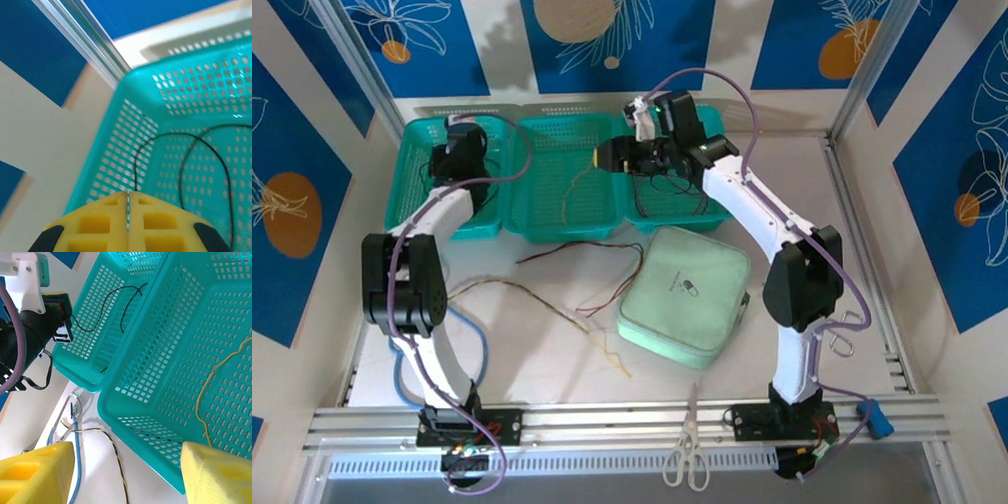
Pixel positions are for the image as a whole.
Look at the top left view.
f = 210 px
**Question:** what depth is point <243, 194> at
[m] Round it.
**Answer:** 0.23

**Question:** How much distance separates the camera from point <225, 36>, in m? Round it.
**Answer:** 0.28

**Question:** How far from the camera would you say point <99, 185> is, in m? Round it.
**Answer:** 0.26

